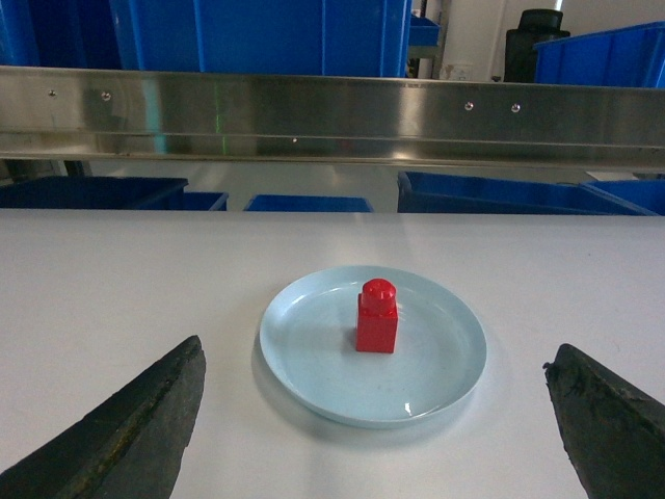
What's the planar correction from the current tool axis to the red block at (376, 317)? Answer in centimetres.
1.6 cm to the right / 13.0 cm down.
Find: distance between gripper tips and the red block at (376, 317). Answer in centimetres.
22.0 cm.
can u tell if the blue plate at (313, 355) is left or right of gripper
Left.
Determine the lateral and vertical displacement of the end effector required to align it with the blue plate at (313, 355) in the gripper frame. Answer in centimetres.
3.4 cm to the left / 16.7 cm down.
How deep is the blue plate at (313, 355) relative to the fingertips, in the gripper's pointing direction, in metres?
0.174 m.
